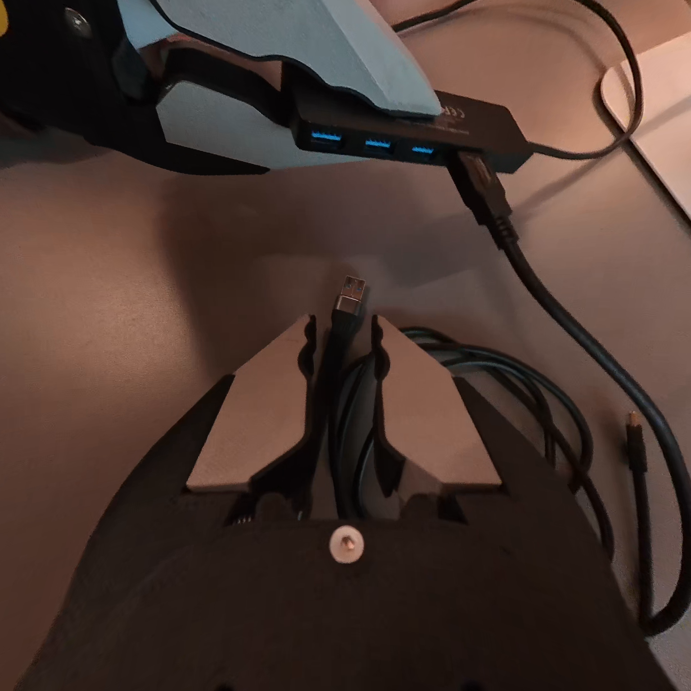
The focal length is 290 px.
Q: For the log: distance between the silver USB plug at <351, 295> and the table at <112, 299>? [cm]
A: 13.3
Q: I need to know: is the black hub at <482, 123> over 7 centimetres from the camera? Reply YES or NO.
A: YES
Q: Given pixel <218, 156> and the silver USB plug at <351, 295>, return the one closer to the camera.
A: pixel <218, 156>
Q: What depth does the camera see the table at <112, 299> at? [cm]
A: 16.1
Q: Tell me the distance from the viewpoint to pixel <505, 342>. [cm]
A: 17.3
